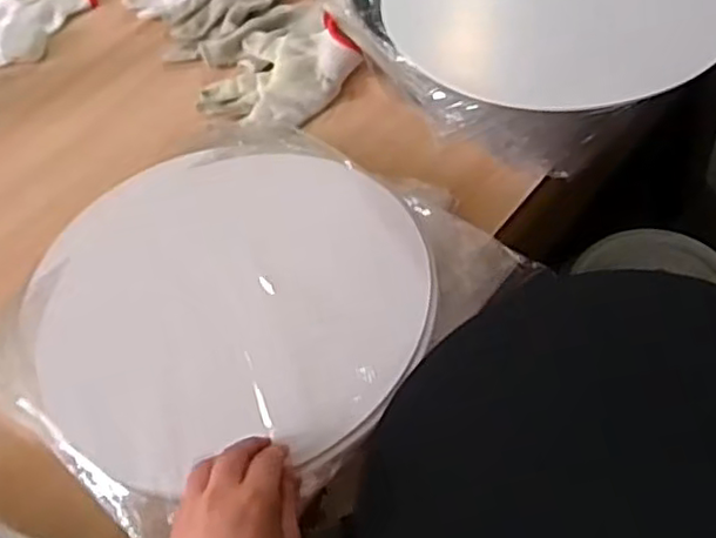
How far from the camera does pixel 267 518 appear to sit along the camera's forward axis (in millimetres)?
424

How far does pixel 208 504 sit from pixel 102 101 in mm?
559

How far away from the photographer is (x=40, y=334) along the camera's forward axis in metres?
0.610

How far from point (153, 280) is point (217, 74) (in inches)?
12.23

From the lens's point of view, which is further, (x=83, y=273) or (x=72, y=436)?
(x=83, y=273)

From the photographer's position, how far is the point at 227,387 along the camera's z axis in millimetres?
543

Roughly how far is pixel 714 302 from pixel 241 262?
66.9cm

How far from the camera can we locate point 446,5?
0.622m

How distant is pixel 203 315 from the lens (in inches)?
22.83

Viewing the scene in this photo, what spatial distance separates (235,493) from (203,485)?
29mm

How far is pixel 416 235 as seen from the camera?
58.8cm

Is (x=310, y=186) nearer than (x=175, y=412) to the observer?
No

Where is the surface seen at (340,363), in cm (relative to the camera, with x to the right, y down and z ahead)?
(-1.0, 6.9, 53.3)

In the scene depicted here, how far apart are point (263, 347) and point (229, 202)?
0.140 metres

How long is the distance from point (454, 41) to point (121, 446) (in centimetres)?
40.1

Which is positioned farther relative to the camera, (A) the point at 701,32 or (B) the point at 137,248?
(B) the point at 137,248

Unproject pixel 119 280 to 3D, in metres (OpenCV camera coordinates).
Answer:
(-0.186, 0.010, 0.618)

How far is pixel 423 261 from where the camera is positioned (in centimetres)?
57.2

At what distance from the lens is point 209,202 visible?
0.635 meters

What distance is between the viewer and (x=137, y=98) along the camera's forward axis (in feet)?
2.751

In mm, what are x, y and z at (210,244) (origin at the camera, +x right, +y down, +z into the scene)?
(-114, -18, 609)
